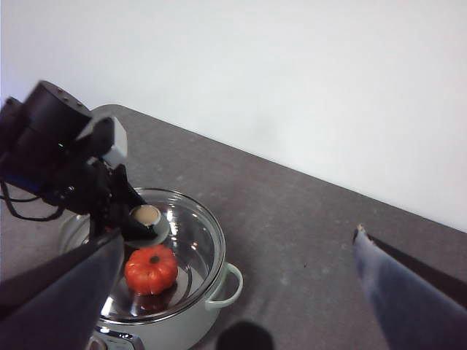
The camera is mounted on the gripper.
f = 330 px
side shift to align with the lid at (x=197, y=234) = 0.071 m left
the orange pumpkin at (x=151, y=267) along-axis offset from the fingertips = 0.302 m
the pot at (x=182, y=328) side relative to gripper (left/right) = left
